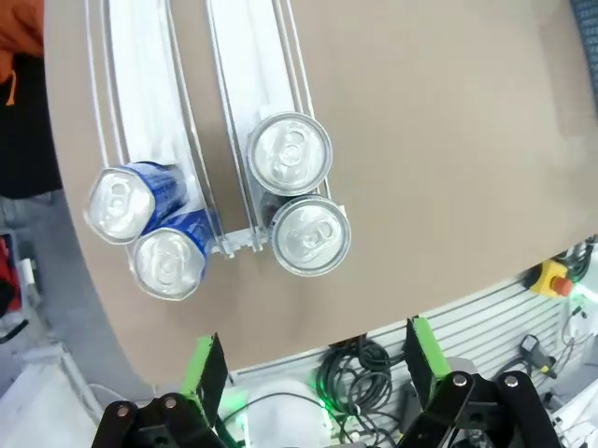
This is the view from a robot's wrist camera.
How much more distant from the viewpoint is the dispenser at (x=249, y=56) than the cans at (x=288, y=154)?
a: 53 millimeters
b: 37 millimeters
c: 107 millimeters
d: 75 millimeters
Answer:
c
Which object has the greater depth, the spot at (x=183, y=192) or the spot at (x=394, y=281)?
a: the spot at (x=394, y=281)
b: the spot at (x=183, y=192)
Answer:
a
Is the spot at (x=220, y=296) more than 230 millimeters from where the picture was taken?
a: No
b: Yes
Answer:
b
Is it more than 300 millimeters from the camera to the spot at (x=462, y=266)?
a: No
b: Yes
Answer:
b
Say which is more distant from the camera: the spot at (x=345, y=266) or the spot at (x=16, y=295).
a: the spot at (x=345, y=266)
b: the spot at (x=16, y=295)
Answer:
b
